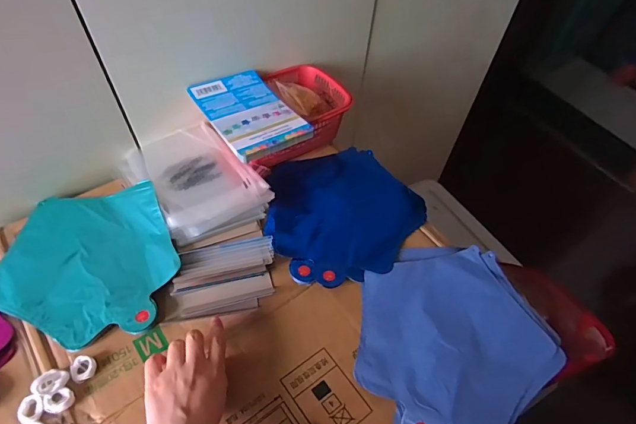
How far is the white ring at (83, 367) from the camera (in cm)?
43.3
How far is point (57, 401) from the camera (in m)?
0.408
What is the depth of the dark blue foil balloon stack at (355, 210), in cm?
58.0
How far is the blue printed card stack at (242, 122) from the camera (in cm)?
56.6
